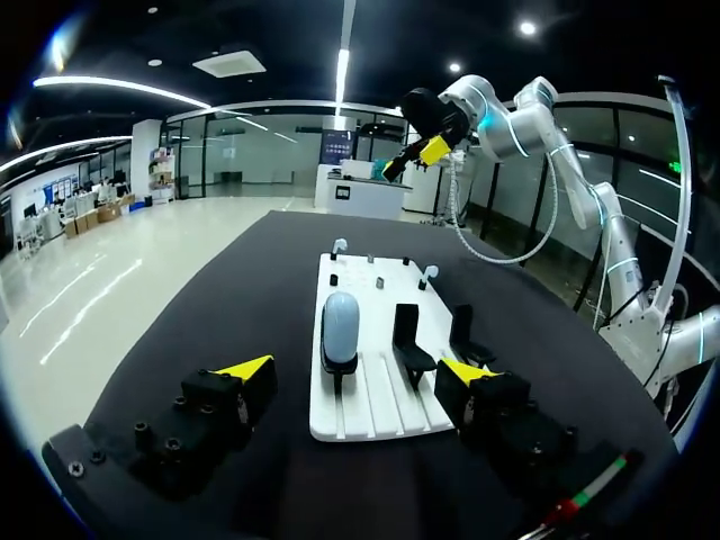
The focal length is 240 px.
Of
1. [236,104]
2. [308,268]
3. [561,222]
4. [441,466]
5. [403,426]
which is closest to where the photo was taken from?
[441,466]

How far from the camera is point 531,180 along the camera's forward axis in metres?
2.363

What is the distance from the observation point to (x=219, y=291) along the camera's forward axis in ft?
0.869

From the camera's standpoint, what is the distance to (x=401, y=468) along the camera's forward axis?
0.109 meters

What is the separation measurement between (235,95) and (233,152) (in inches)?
52.24

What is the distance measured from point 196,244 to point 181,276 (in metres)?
0.722

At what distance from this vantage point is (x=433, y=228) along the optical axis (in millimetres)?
733

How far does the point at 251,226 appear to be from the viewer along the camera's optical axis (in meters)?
0.540

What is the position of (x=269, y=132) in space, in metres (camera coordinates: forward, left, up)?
(4.069, 1.977, 2.986)

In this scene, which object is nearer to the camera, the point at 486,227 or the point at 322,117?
the point at 486,227

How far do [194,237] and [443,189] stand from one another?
4.351 m

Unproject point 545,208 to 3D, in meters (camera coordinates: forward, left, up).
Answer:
(2.192, -2.223, 0.798)

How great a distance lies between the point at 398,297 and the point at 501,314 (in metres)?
0.152

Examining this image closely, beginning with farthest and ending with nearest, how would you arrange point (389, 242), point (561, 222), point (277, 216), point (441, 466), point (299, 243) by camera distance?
point (561, 222) → point (277, 216) → point (389, 242) → point (299, 243) → point (441, 466)

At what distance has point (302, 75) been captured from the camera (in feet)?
9.881

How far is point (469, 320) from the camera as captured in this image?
21.3cm

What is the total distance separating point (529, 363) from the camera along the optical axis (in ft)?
0.654

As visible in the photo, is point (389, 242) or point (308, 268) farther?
point (389, 242)

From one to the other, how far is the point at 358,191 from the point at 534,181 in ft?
7.552

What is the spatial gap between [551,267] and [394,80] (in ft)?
12.546

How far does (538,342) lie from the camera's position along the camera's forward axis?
9.22 inches

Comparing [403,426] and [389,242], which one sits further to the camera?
[389,242]

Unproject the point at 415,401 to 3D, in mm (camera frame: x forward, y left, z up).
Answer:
(158, -40, -96)
